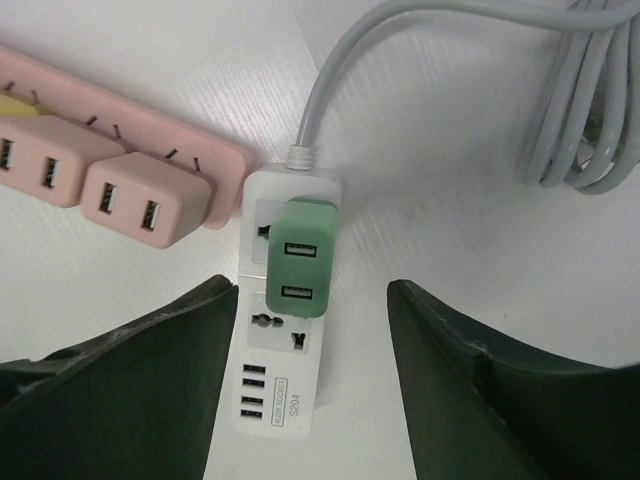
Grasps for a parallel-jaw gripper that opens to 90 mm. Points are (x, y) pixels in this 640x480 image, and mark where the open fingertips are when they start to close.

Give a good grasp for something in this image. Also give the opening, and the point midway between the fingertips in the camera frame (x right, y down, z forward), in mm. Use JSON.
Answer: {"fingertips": [[254, 239], [358, 253]], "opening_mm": 50, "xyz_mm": [-5, 4, 187]}

